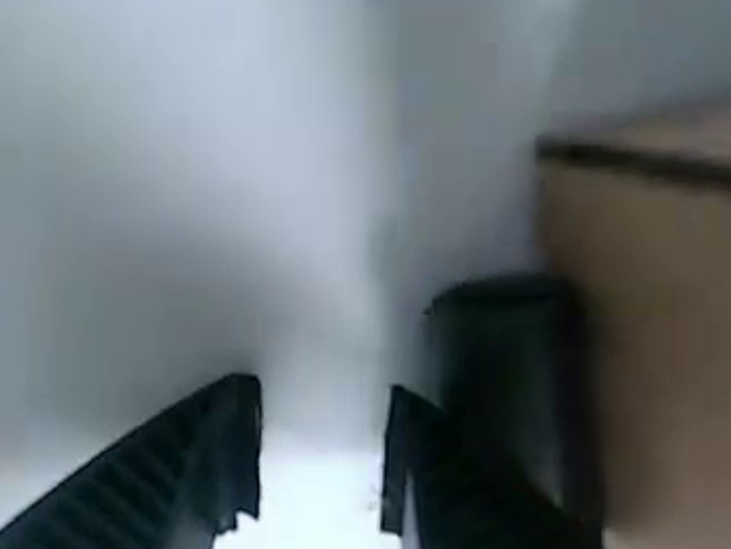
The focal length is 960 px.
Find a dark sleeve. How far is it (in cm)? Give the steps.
Pixel: (498, 377)
Edges: (456, 418), (591, 405)
Apparent size = sqrt((591 - 456)**2 + (418 - 405)**2) = 136 px
Real size ~ 1.8 cm
Depth = focal length * real size / apparent size = 960 * 1.8 / 136 = 12.7 cm
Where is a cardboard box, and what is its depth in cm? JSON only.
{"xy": [721, 324], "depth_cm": 10.2}
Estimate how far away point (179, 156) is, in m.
0.109
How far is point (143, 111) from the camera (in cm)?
10.6
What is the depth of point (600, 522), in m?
0.131
